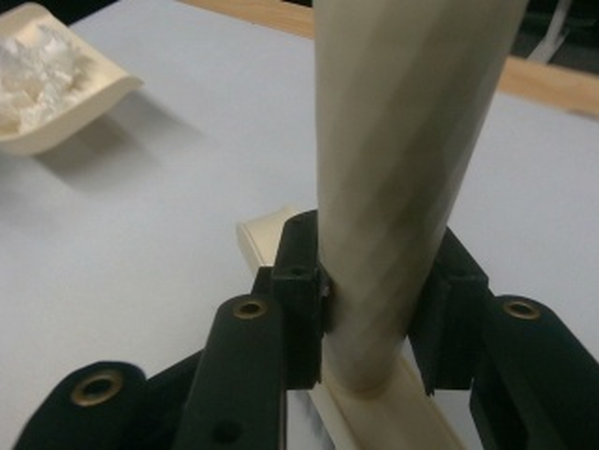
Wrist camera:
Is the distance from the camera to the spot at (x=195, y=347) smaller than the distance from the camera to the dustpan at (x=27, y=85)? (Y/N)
Y
